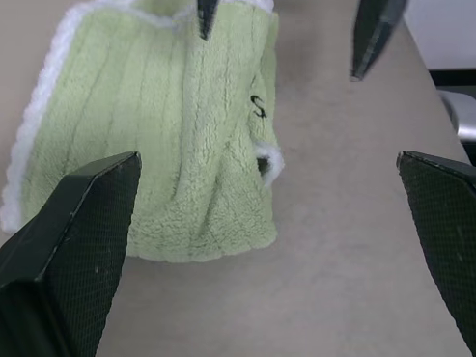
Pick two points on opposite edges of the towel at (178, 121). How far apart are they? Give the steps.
Real span ≈ 12.9 cm
Edges: (28, 104), (274, 132)
Span in the image = √((274 - 28)² + (132 - 104)²) = 248 px
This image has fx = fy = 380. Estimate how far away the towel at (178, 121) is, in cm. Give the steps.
Depth = focal length · real span / span in the image = 380 · 12.9 / 248 = 19.8 cm
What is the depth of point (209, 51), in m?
0.200
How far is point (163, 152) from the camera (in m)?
0.184
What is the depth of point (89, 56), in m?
0.214
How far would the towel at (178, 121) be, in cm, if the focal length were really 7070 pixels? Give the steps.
Depth = focal length · real span / span in the image = 7070 · 12.9 / 248 = 367.8 cm
